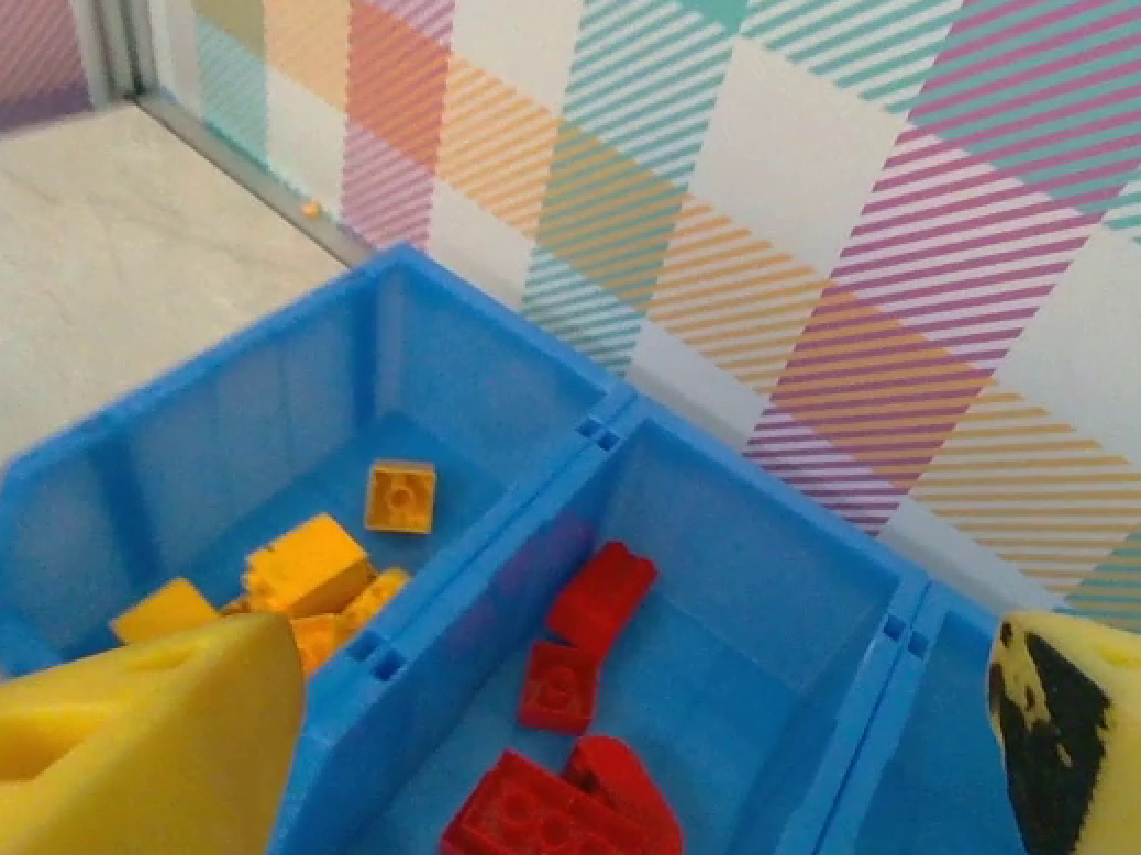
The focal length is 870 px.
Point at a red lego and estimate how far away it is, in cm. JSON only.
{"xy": [596, 601], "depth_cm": 40.5}
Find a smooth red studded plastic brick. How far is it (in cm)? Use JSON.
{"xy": [519, 814], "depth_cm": 32.8}
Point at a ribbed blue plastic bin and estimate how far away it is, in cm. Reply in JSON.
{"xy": [744, 678], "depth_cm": 43.0}
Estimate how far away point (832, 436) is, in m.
0.462
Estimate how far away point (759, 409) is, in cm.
48.5
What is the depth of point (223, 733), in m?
0.077
